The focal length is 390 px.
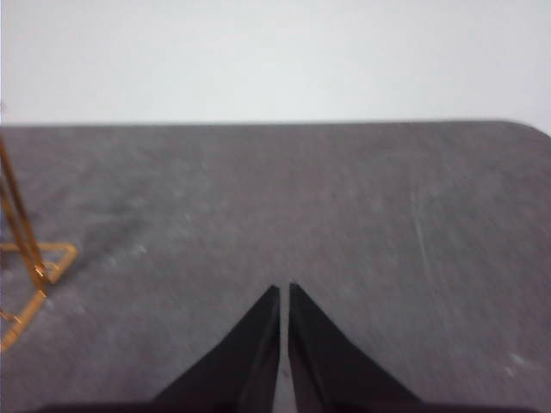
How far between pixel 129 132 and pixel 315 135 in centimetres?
31.5

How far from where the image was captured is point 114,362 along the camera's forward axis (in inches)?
10.21

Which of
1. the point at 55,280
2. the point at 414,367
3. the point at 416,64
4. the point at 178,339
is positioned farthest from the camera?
the point at 416,64

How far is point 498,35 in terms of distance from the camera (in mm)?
634

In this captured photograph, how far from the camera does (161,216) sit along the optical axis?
1.390ft

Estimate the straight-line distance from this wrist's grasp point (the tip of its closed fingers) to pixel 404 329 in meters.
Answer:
0.19

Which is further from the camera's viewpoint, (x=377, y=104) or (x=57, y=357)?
(x=377, y=104)

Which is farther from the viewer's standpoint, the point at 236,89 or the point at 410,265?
the point at 236,89

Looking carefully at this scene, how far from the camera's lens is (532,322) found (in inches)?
11.39

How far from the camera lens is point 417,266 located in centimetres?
34.7

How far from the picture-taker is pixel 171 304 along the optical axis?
307 mm

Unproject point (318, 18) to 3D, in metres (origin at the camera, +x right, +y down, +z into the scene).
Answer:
(0.058, -0.299, 0.623)

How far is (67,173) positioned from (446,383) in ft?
1.64

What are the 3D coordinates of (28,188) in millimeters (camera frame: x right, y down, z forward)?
(-314, -22, 483)

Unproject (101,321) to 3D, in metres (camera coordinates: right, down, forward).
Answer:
(-0.135, 0.087, 0.291)

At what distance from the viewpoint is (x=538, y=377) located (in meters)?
0.25

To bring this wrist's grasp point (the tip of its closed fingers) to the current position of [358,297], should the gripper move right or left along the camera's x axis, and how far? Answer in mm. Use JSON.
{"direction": "right", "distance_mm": 60}

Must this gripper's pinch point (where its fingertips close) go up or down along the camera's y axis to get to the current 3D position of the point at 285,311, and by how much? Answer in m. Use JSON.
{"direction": "down", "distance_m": 0.052}

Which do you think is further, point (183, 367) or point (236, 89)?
point (236, 89)

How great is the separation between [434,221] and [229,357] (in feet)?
1.22

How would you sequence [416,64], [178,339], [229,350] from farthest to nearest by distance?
[416,64] → [178,339] → [229,350]

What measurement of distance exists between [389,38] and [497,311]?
48.9 cm

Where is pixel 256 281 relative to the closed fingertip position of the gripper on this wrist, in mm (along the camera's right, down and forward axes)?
(-23, 35, 206)

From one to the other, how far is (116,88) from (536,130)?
0.72 m

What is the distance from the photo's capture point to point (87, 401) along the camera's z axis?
235mm

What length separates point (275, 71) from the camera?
660 millimetres

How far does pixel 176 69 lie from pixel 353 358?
664 mm
